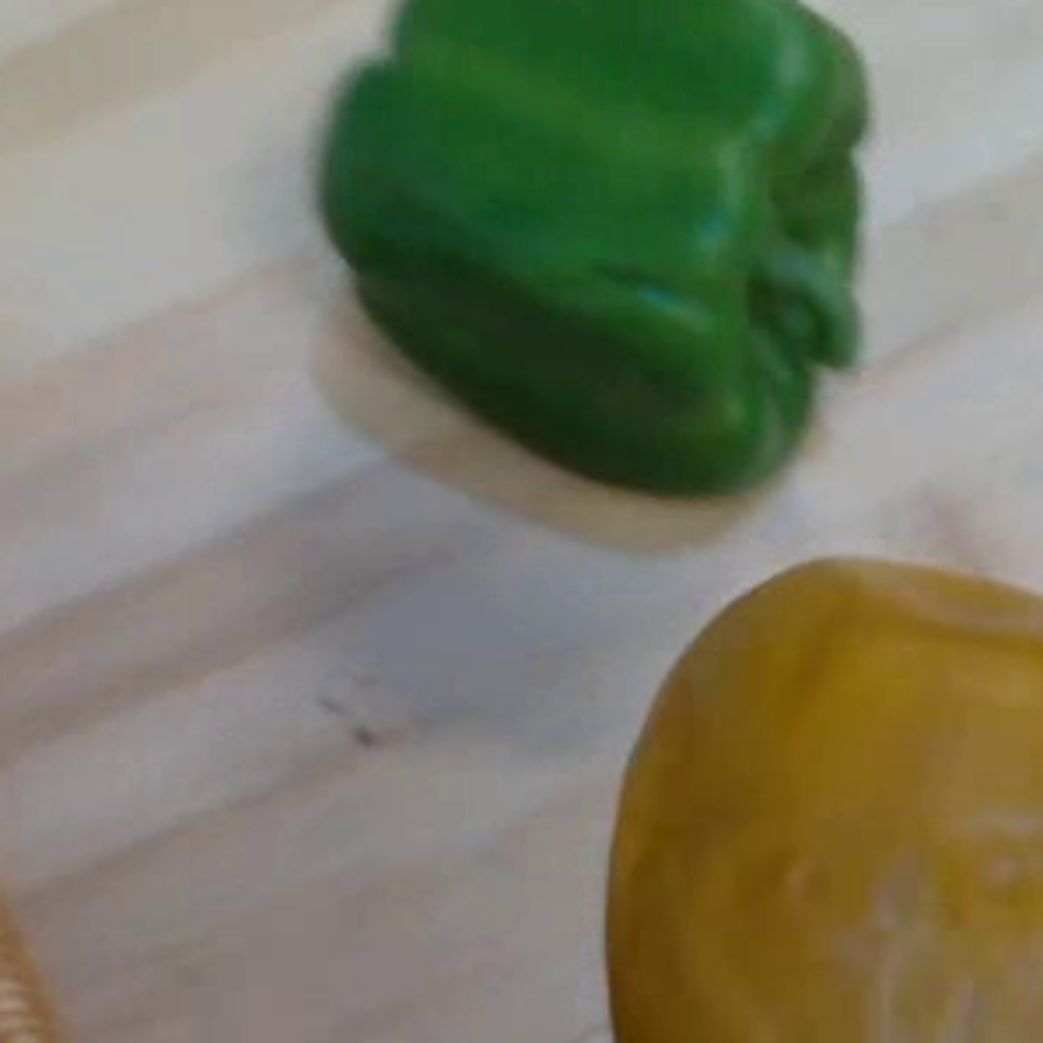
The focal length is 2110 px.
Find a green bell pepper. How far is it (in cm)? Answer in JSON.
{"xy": [589, 180], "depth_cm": 31.6}
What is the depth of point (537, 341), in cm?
33.2
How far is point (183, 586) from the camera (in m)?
0.369
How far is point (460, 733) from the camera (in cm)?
35.2
